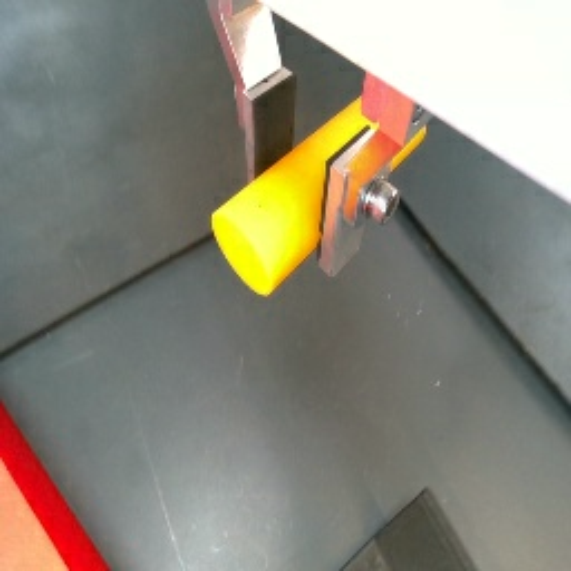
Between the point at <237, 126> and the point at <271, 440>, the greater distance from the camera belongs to the point at <237, 126>.
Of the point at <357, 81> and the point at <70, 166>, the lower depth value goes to the point at <70, 166>.
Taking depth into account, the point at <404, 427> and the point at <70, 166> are 271 millimetres apart.
